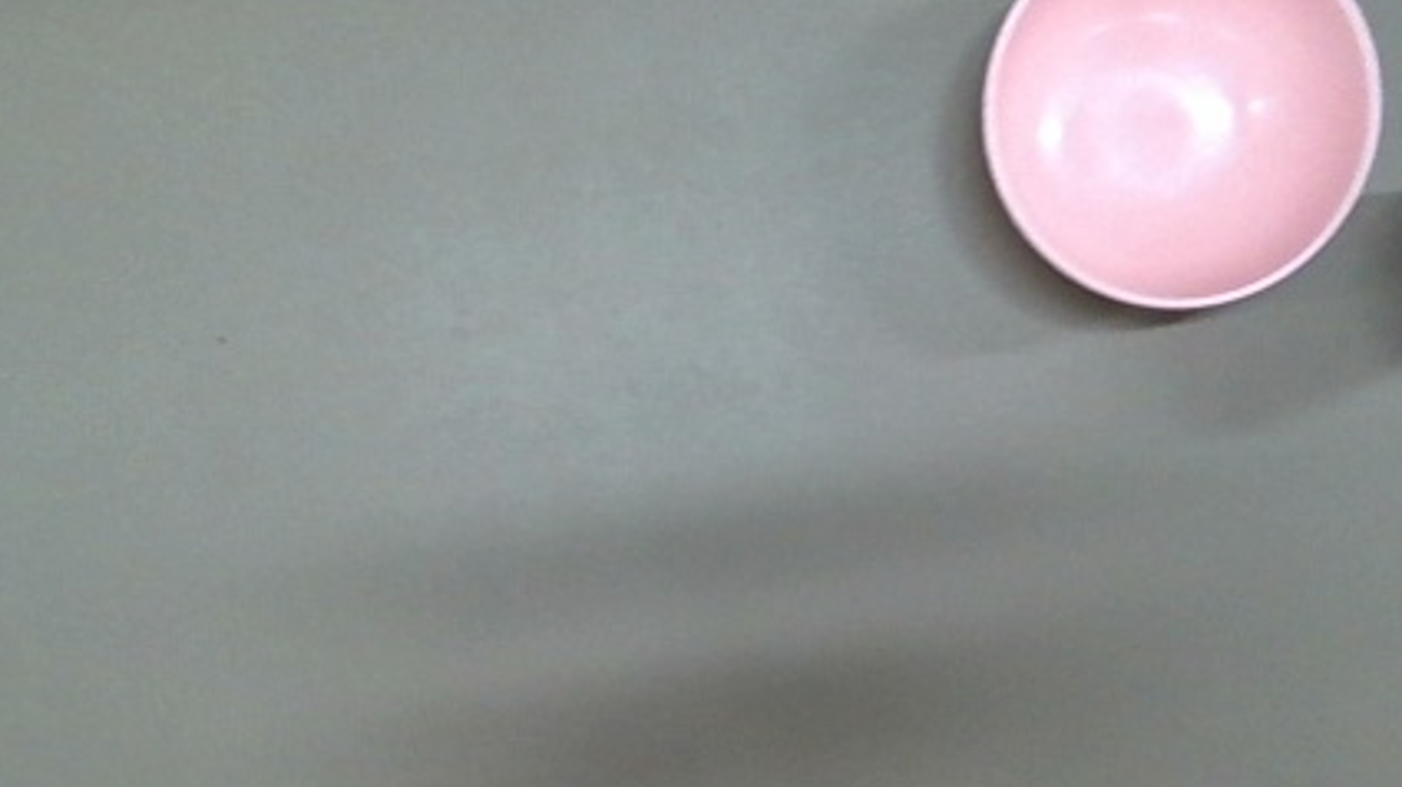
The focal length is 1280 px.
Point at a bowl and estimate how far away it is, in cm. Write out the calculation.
Position in the image: (1188, 74)
Endpoints: (983, 109), (1380, 109)
Apparent size = 1380 - 983 = 397 px
Real size: about 13.5 cm
Distance = focal length * real size / apparent size = 1280 * 13.5 / 397 = 43.5 cm
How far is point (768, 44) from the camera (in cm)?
48.7
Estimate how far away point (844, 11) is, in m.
0.486
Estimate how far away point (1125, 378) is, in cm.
49.5
